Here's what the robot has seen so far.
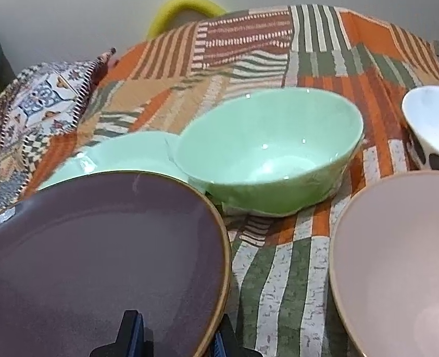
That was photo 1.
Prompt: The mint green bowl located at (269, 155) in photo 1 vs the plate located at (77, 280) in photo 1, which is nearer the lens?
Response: The plate

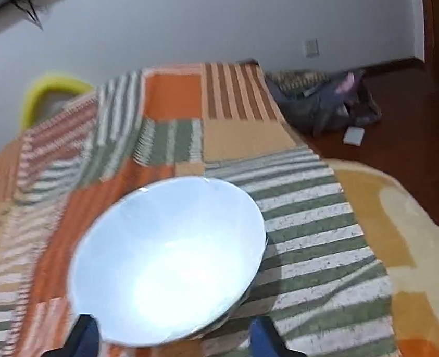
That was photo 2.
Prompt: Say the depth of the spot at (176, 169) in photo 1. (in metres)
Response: Roughly 0.299 m

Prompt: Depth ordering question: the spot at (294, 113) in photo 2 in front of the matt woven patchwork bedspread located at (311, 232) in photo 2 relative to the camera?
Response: No

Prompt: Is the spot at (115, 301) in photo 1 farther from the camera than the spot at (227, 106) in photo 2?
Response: No

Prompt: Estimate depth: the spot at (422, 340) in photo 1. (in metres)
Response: Roughly 0.130 m

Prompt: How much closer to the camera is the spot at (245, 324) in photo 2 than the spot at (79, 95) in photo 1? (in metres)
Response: 0.427 m

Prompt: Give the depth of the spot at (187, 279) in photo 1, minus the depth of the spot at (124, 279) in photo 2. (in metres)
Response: -0.112 m

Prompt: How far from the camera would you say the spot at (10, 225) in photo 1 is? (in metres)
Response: Roughly 0.192 m

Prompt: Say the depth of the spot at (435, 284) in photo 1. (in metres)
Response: Roughly 0.151 m

